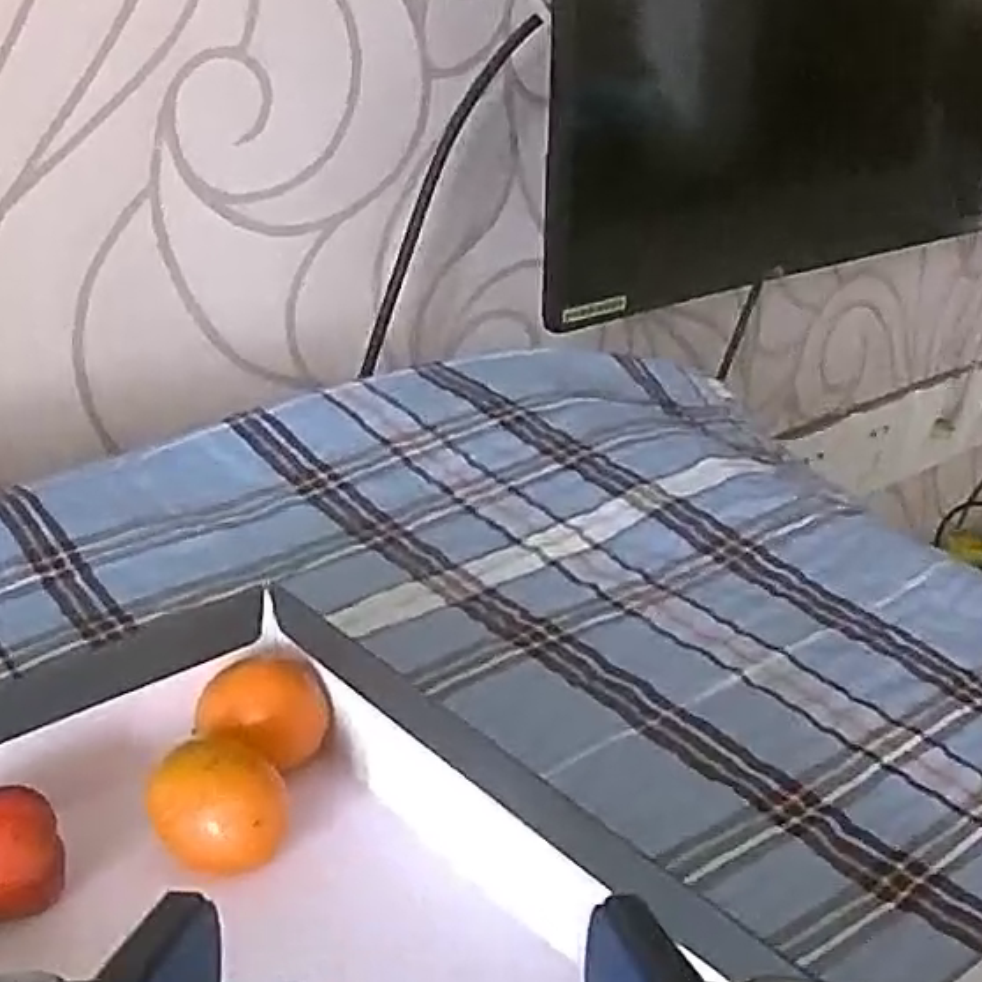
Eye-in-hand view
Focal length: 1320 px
From what you can see, is the orange located at (217, 805) too wide to fit between fingers opened to 8.1 cm? Write 1 for yes and 0 for no.
0

Identify the direction, left or right, in which the orange located at (217, 805) must move to be horizontally centred in the picture.
Right.

